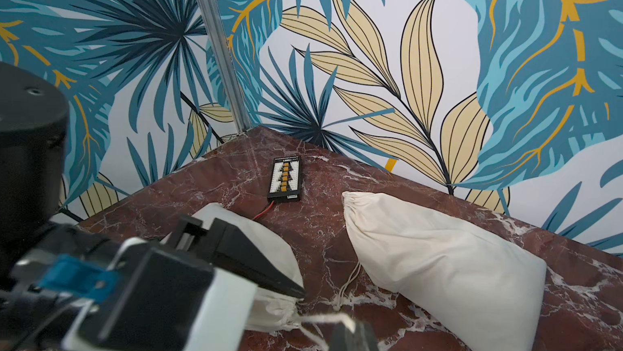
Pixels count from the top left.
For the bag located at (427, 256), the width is 13 cm.
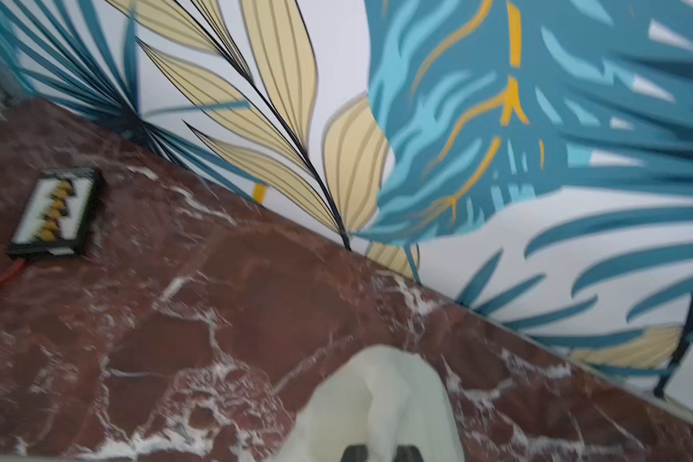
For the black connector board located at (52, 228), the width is 8 cm.
